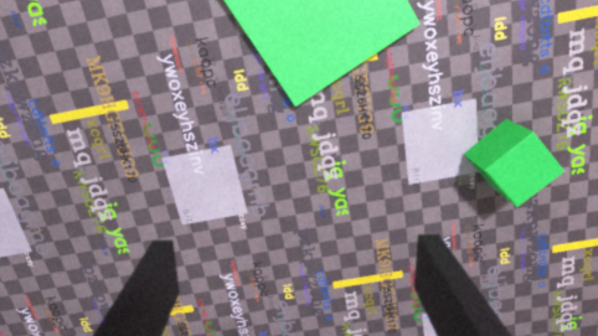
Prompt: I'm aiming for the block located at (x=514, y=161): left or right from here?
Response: Right, judging by the image.

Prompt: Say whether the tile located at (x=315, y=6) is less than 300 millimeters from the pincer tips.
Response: Yes.

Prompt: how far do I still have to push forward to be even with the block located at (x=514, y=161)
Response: 7.2 inches along the approach axis.

